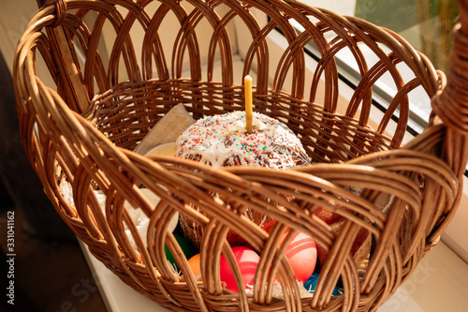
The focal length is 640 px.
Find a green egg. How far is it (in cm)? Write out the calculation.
Pixel: (184, 248)
Opposite edges: (166, 257), (194, 245)
Size in the image = sqrt((194 - 166)^2 + (257 - 245)^2) = 30 px
Actual size: about 3.5 cm
Distance from the camera = focal length * actual size / size in the image = 640 * 3.5 / 30 = 74.7 cm
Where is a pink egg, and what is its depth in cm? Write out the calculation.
Pixel: (301, 256)
Opposite edges: (299, 232), (304, 282)
Size in the image = sqrt((304 - 299)^2 + (282 - 232)^2) = 50 px
Actual size: about 5.3 cm
Distance from the camera = focal length * actual size / size in the image = 640 * 5.3 / 50 = 67.8 cm
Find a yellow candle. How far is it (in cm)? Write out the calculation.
Pixel: (248, 102)
Opposite edges: (247, 75), (249, 132)
Size in the image = sqrt((249 - 247)^2 + (132 - 75)^2) = 57 px
Actual size: about 6.2 cm
Distance from the camera = focal length * actual size / size in the image = 640 * 6.2 / 57 = 69.6 cm
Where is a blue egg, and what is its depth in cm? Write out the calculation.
Pixel: (314, 285)
Opposite edges: (306, 281), (341, 293)
Size in the image = sqrt((341 - 306)^2 + (293 - 281)^2) = 37 px
Actual size: about 4.0 cm
Distance from the camera = focal length * actual size / size in the image = 640 * 4.0 / 37 = 69.2 cm
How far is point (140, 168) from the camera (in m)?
0.547
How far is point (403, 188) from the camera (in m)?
0.529
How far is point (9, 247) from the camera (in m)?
0.802
